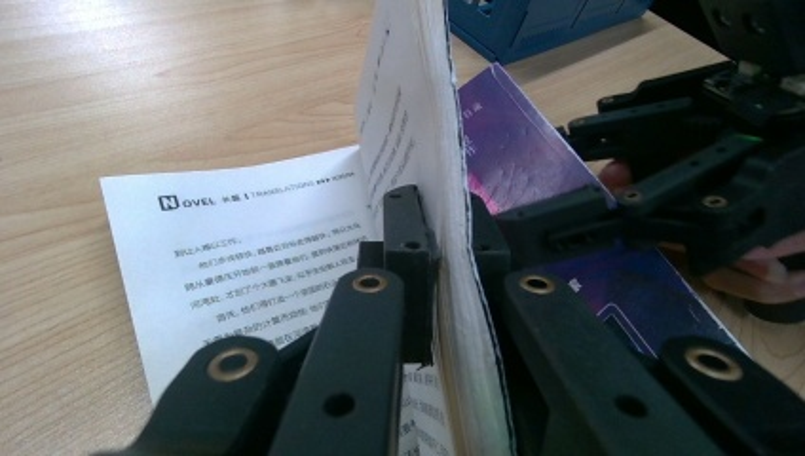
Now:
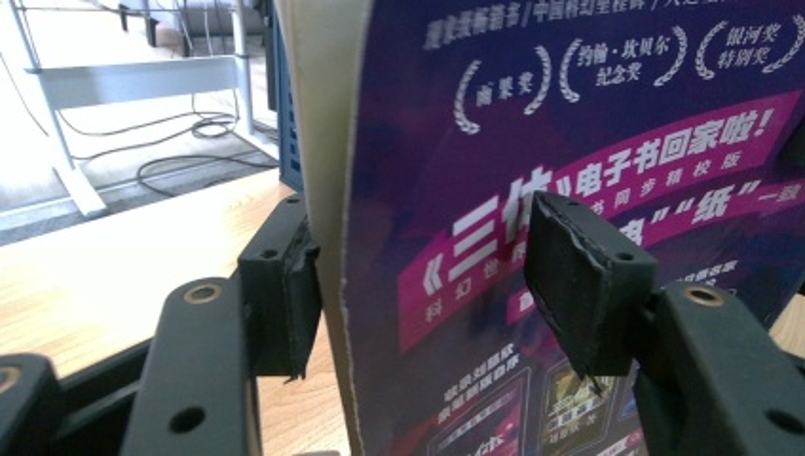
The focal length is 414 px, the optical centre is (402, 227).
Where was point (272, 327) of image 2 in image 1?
on the gripper
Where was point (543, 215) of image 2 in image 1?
moved
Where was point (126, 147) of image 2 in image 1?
out of view
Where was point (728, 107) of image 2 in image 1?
moved
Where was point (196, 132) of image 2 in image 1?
out of view
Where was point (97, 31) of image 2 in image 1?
out of view
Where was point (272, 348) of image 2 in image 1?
on the gripper
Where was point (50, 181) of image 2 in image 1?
out of view
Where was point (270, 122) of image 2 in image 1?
out of view
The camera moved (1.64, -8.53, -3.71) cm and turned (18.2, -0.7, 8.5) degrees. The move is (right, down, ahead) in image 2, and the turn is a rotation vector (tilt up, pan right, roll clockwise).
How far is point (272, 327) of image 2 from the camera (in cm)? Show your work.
Match in image 1: it moves with the camera, so can't triangulate
Depth by eye: about 7.9 cm
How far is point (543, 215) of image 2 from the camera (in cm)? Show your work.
Match in image 1: it moved, so can't triangulate
Depth by eye: about 8.9 cm
